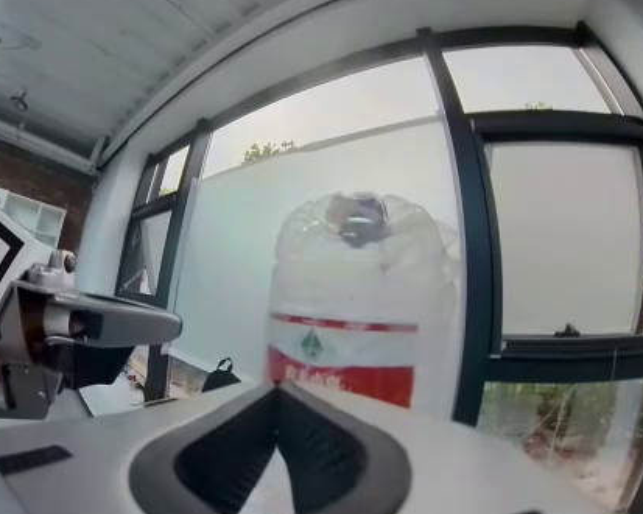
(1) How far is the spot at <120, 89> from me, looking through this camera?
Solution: around 1.41 metres
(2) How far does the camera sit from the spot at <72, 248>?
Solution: around 1.90 metres
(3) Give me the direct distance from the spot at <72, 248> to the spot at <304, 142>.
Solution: around 3.02 metres
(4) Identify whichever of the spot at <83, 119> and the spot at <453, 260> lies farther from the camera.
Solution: the spot at <83, 119>
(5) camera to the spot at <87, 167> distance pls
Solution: around 1.88 metres
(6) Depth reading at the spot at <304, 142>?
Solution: around 1.23 metres
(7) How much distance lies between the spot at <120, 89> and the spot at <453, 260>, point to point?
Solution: around 2.74 metres
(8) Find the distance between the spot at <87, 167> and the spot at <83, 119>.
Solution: around 0.59 metres
